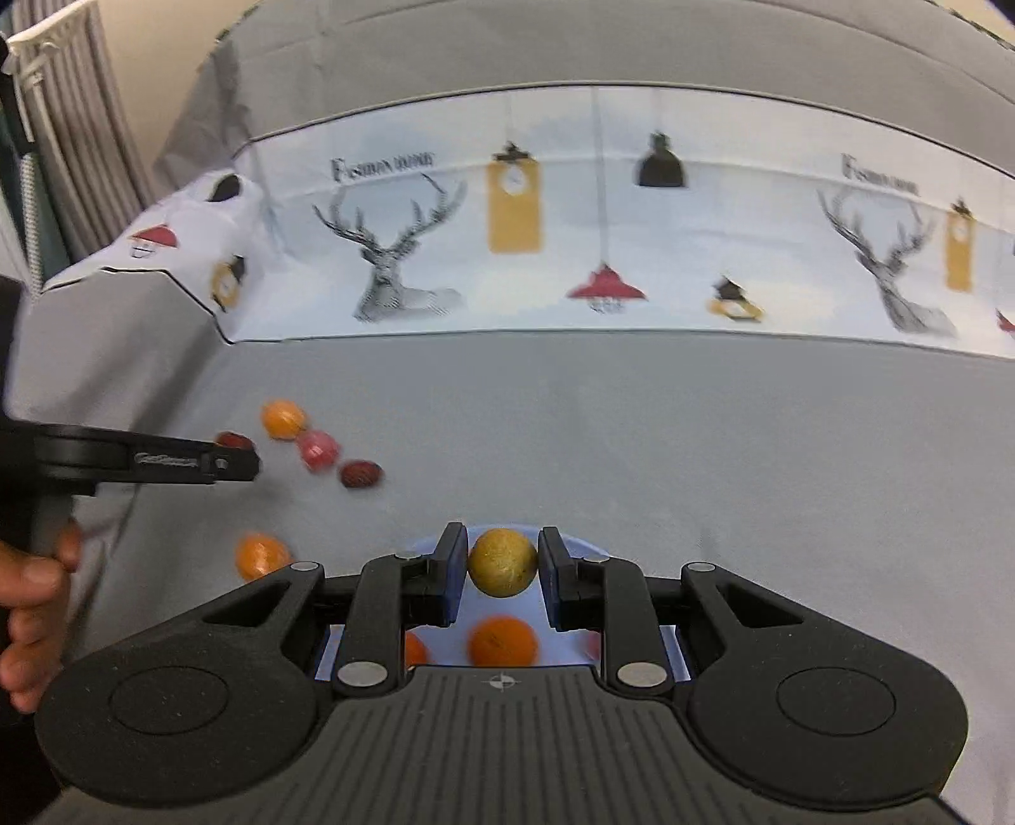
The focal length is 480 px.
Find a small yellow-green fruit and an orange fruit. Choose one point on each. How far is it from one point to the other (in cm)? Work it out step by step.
Small yellow-green fruit: pixel (502, 560), depth ≈ 13.6 cm
Orange fruit: pixel (502, 640), depth ≈ 22.3 cm
Difference across the image ≈ 6.8 cm
Depth difference = 22.3 - 13.6 = 8.7 cm
Distance = sqrt(difference across the image^2 + depth difference^2) = sqrt(6.8^2 + 8.7^2) = 11.0 cm
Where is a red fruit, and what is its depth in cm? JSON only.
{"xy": [357, 474], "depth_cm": 33.9}
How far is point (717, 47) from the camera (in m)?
0.357
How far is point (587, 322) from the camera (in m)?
0.451
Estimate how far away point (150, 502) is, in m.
0.352
